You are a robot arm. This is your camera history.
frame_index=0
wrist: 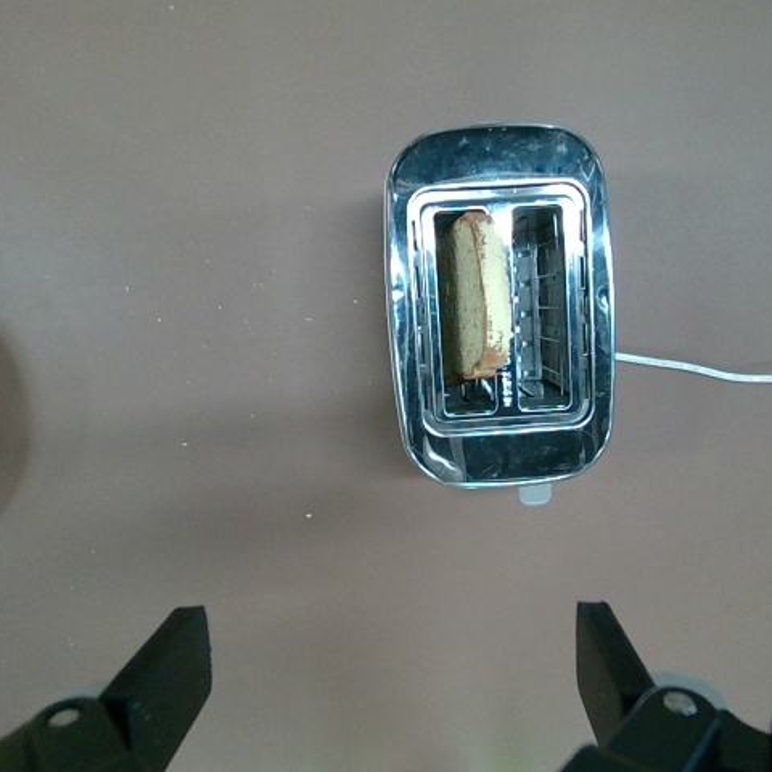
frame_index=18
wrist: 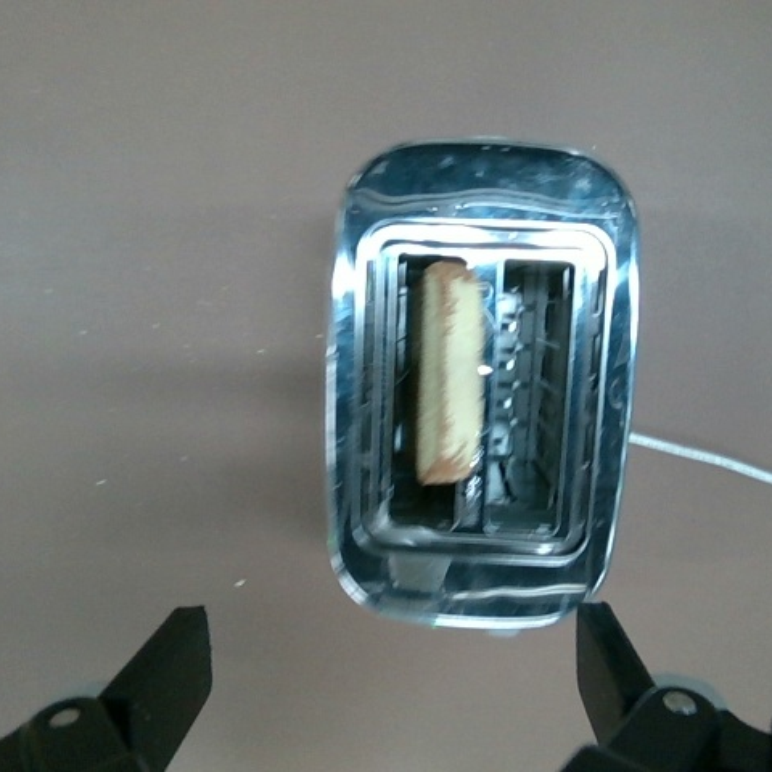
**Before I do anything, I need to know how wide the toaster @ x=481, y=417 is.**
about 151 millimeters

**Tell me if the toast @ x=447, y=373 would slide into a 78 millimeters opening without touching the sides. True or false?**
true

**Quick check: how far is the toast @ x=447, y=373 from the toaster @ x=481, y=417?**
about 29 millimeters

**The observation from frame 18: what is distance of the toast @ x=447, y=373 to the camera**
about 287 millimeters

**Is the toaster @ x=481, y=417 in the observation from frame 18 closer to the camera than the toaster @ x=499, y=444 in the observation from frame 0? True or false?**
true

